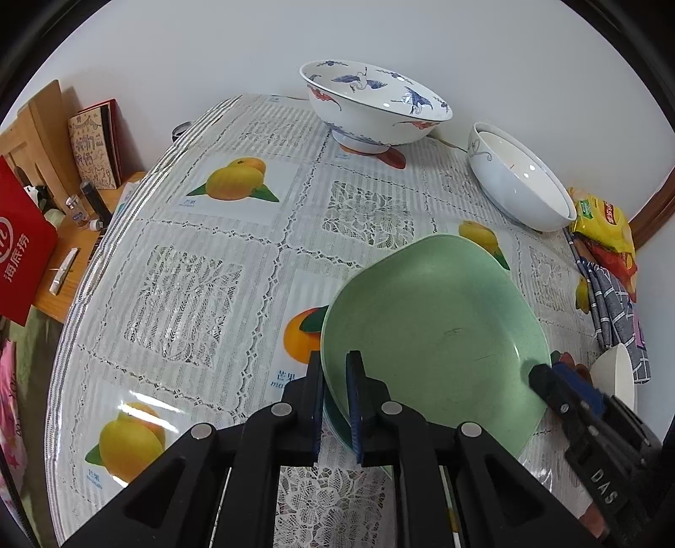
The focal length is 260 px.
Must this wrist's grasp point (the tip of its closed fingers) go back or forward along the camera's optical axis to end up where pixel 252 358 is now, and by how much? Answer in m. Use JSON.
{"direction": "forward", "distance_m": 0.024}

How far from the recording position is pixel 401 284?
14.8cm

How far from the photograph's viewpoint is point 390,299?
145 millimetres

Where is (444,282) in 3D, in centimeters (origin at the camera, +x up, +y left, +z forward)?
(0.7, -7.2, 15.7)

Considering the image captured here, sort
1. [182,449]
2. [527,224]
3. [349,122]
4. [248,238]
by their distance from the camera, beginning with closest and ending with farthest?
1. [182,449]
2. [248,238]
3. [349,122]
4. [527,224]

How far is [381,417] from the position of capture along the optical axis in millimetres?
75

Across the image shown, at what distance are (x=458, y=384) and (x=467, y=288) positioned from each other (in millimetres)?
63

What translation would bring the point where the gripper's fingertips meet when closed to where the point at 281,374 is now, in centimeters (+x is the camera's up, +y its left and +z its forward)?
(-1.6, 3.2, 2.4)

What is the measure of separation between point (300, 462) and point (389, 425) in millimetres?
30

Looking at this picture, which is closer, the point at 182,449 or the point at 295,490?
the point at 182,449

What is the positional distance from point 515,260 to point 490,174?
107mm

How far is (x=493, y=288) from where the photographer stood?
0.151m

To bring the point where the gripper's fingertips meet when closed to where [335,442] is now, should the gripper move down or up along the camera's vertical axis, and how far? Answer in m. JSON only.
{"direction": "down", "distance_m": 0.057}

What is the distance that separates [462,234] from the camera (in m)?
0.229

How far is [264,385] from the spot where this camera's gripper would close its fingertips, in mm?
51

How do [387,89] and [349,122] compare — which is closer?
[349,122]

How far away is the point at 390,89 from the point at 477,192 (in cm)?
19.0

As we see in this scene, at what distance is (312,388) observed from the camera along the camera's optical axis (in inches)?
3.63

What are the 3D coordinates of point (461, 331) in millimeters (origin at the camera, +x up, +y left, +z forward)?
(-24, -83, 152)

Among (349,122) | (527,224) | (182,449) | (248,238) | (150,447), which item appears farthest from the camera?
(527,224)

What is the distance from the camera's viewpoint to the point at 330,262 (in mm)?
195

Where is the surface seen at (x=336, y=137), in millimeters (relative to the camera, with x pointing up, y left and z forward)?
(189, -4, 274)

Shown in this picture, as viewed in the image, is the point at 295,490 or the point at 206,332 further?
the point at 206,332

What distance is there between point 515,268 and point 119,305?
0.379m

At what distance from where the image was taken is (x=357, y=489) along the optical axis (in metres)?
0.130

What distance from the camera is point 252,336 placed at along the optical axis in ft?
0.528

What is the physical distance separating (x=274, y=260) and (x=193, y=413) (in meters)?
0.121
